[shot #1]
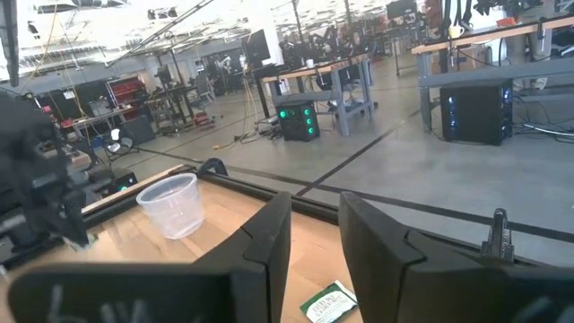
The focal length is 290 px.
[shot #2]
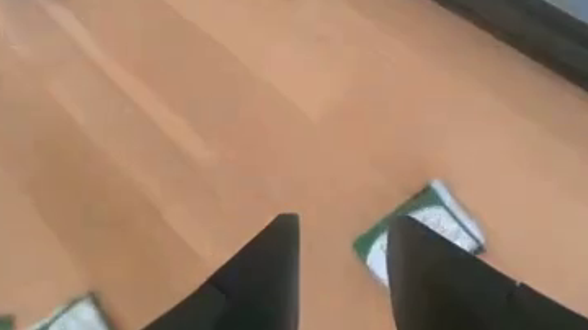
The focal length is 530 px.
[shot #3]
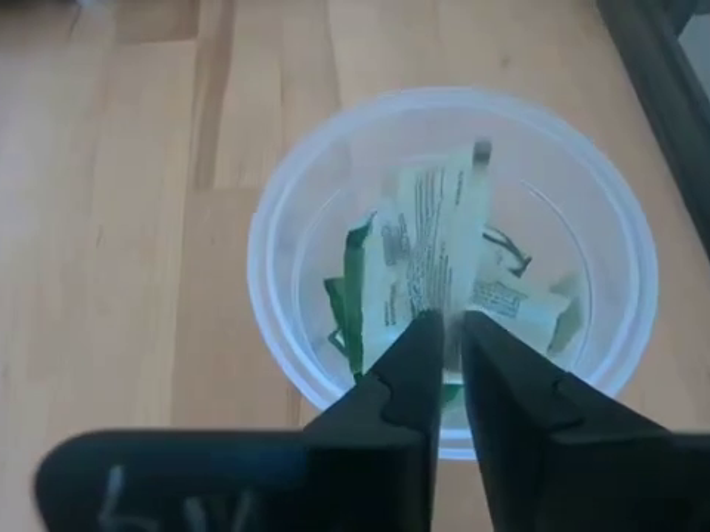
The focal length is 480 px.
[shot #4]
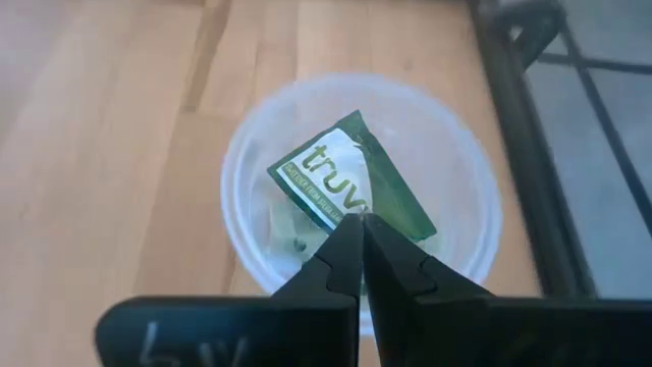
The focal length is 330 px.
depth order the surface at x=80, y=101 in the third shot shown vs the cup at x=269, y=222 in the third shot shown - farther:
the surface at x=80, y=101 in the third shot shown
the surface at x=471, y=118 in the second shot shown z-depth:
0.27 m
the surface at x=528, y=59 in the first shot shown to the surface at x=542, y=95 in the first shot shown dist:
0.41 m
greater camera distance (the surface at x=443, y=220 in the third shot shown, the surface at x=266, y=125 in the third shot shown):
the surface at x=266, y=125 in the third shot shown
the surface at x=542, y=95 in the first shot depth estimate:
2.78 m
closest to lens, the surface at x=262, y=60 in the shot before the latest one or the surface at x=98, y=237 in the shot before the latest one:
the surface at x=98, y=237 in the shot before the latest one
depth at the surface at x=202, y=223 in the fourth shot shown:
0.20 m
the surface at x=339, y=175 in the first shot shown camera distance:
2.54 m
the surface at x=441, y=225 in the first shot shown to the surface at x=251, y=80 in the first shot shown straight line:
3.68 m
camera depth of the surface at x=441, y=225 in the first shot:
1.62 m
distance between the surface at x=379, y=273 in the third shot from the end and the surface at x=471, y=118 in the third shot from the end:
0.09 m
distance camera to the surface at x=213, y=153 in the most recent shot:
0.22 m
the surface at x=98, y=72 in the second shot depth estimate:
0.33 m
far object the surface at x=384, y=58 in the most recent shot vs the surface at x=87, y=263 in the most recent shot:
the surface at x=384, y=58 in the most recent shot
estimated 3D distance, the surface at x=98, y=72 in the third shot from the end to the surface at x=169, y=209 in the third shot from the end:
0.11 m
